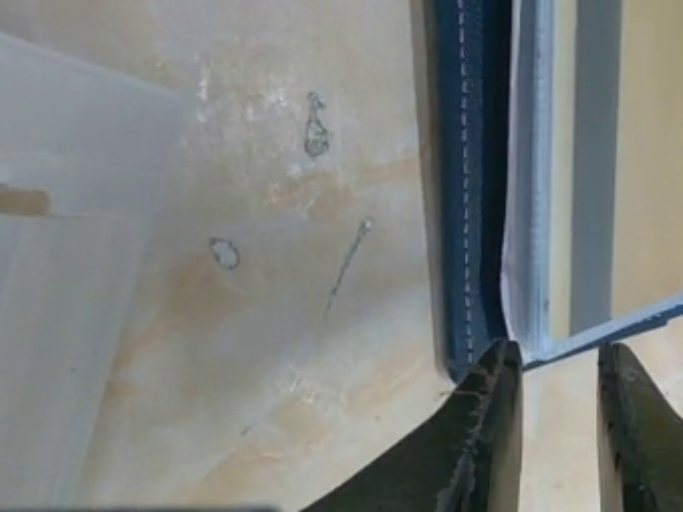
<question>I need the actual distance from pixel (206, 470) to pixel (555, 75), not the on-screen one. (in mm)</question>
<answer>91 mm</answer>
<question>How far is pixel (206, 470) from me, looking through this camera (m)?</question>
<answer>0.158 m</answer>
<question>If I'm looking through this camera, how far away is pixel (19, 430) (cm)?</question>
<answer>14.3 cm</answer>
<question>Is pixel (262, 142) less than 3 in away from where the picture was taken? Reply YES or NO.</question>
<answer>NO</answer>
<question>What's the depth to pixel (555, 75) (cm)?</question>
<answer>15.1 cm</answer>
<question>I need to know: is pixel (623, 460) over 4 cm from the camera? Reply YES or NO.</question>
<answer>YES</answer>
